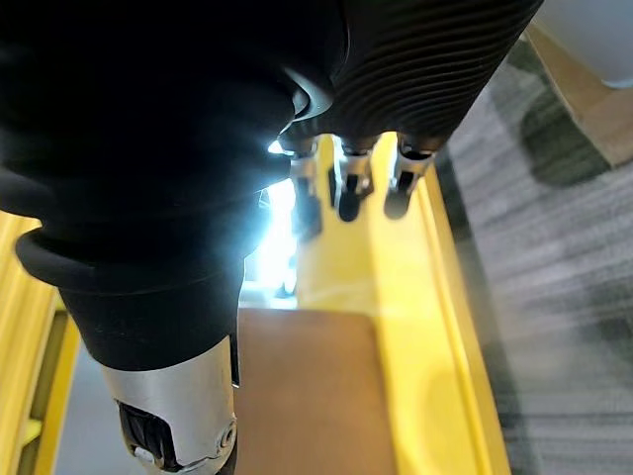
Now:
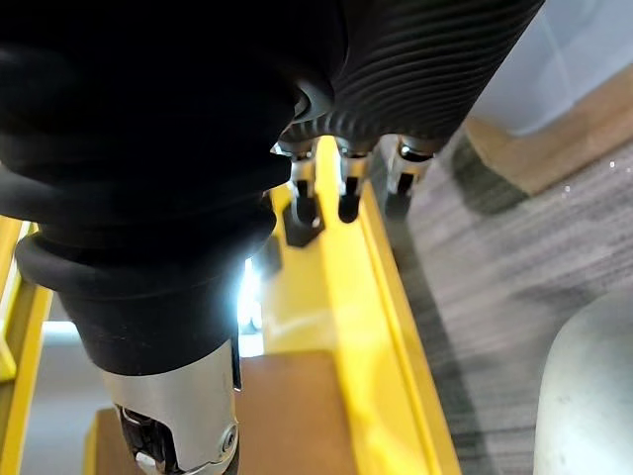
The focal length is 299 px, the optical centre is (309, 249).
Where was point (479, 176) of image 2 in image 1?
[552, 142]
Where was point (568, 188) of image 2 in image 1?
out of view
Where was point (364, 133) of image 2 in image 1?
on the gripper
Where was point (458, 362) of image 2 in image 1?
[504, 342]
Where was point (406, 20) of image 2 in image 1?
on the gripper
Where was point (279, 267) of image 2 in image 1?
[319, 231]
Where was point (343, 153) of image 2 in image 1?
on the gripper
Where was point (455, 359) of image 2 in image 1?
[501, 339]
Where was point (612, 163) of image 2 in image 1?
out of view
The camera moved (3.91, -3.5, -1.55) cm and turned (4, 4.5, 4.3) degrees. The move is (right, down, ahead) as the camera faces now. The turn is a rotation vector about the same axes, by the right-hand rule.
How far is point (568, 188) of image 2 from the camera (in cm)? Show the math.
In image 1: out of view, so can't triangulate
Depth ≈ 47.4 cm
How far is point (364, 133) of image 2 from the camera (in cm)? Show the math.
In image 1: it moves with the camera, so can't triangulate
Depth ≈ 10.0 cm
